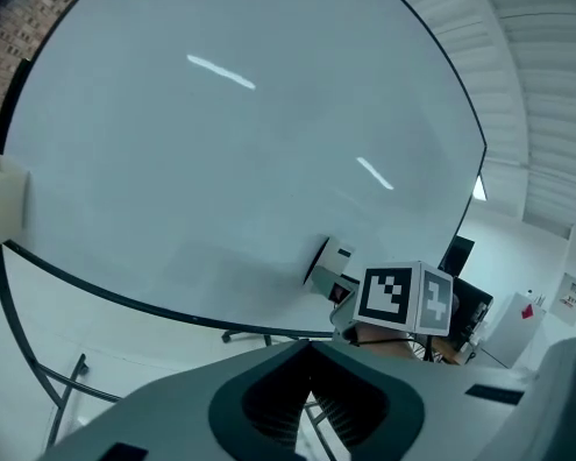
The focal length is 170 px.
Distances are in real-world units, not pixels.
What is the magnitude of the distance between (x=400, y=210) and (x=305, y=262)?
0.262 metres

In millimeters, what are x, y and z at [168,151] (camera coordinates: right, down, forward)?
(-168, -111, 219)

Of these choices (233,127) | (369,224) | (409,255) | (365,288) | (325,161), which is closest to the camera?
(365,288)

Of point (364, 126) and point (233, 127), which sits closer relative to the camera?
point (233, 127)

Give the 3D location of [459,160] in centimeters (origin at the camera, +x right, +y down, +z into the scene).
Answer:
(53.2, -24.5, 39.1)

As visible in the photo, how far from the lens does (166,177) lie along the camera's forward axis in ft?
0.745

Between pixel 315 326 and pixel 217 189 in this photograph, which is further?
pixel 315 326

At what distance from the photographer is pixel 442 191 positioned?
39.9 centimetres

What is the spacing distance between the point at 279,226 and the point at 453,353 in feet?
4.879

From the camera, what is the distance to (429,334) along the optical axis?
108 millimetres

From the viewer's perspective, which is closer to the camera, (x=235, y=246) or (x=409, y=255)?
(x=235, y=246)

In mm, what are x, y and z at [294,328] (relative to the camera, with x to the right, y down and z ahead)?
(11, 224, 363)

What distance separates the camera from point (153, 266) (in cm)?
24.7

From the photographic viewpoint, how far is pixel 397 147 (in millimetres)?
317

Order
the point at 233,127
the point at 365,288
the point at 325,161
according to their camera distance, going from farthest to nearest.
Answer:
the point at 325,161
the point at 233,127
the point at 365,288

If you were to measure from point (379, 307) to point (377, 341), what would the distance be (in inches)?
1.75

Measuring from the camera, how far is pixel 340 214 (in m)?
0.322

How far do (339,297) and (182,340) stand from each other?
131.3 cm

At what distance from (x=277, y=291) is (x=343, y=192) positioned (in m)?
0.225

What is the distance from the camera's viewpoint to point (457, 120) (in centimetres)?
35.3

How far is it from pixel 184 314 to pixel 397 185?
1.654ft

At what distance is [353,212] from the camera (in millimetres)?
327

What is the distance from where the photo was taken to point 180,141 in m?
0.220
